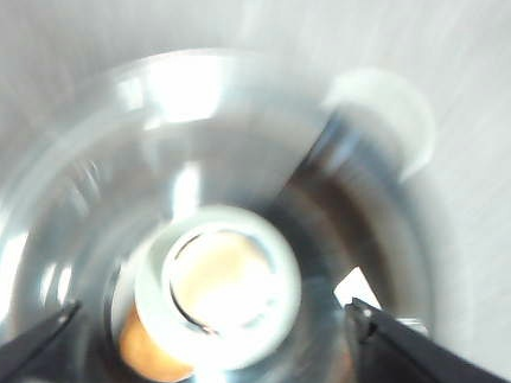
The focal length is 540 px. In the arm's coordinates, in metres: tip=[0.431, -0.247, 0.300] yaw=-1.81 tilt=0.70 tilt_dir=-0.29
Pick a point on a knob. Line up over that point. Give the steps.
Knob: pixel (215, 301)
Spot straight below the gripper: (208, 352)
Error right in the picture ≈ 0.003 m
Error up in the picture ≈ 0.018 m
Picture right, in the arm's axes = (cos(yaw), sin(yaw)) = (cos(-1.81), sin(-1.81)) = (-0.237, -0.972)
Picture up, in the arm's axes = (-sin(yaw), cos(yaw)) = (0.972, -0.237)
Move = error right × picture right + error up × picture up = 0.003 × (-0.237, -0.972) + 0.018 × (0.972, -0.237) = (0.017, -0.007) m
Target = tip + move = (0.431, -0.247) + (0.017, -0.007) = (0.448, -0.254) m
Distance to move = √(0.017² + (-0.007)²) = 0.018 m
Already lined up (within 0.02 m)? 0.018 < 0.02, so yes
